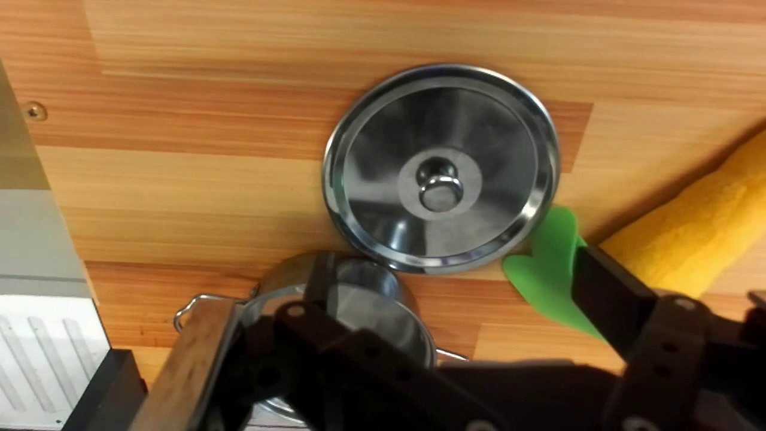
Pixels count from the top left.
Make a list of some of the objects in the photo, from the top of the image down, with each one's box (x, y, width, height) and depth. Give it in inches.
- silver metal pot lid: [323, 65, 237, 209], 7.2 in
- yellow cloth: [601, 131, 165, 167], 6.6 in
- green spatula: [502, 207, 101, 132], 7.7 in
- silver metal pot: [174, 253, 293, 168], 7.5 in

